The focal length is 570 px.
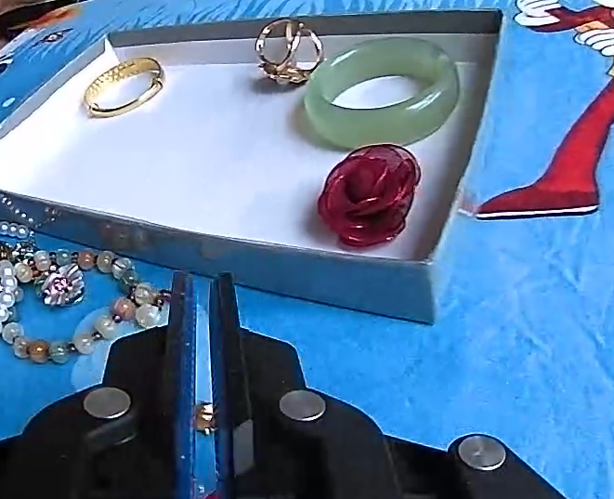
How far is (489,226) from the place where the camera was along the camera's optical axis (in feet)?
0.710

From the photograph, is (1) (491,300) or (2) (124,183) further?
(2) (124,183)

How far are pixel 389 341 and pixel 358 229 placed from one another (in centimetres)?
4.6

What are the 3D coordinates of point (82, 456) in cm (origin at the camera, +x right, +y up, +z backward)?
(-2.9, -2.9, -7.0)

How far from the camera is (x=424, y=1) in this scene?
36.0 cm

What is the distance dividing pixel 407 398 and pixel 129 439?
0.380 ft

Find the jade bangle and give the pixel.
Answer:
(382, 92)

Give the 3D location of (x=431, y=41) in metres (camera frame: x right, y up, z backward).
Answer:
(0.070, 0.108, -0.290)

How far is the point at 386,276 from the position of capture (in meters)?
0.181

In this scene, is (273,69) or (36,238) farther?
(273,69)

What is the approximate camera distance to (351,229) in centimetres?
21.7

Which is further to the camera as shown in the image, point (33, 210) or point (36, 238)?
point (36, 238)

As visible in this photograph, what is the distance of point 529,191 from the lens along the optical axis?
0.222 m

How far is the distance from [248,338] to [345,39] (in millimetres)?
254

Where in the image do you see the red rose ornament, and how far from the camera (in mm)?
(369, 197), 213 mm

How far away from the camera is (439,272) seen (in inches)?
7.03

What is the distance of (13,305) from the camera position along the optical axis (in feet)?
0.754

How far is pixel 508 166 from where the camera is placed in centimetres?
23.5

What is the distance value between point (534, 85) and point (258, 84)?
0.160m
